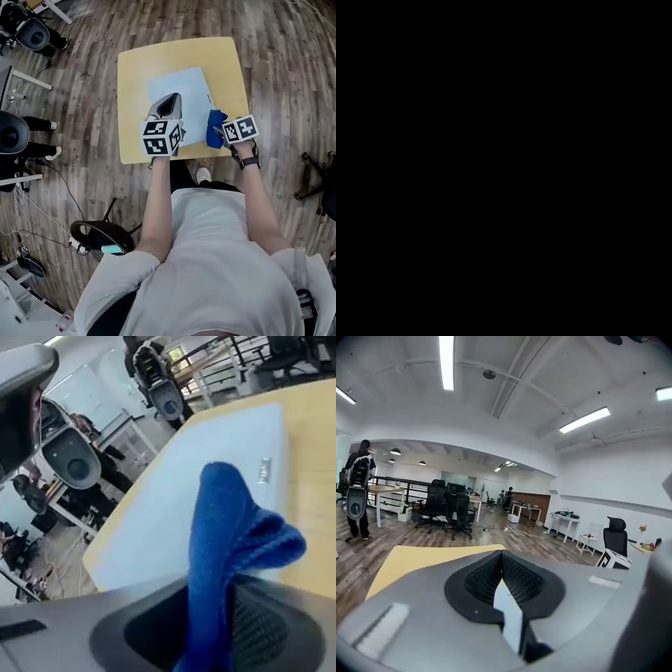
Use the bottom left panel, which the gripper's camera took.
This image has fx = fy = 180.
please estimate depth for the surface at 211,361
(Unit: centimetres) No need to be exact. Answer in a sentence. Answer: The estimated depth of the surface at 211,361 from the camera is 203 centimeters.
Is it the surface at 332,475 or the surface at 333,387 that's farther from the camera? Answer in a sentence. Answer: Of the surface at 332,475 and the surface at 333,387, the camera is farther from the surface at 333,387.
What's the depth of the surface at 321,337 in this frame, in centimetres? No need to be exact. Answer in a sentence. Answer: The surface at 321,337 has a depth from the camera of 71 centimeters.
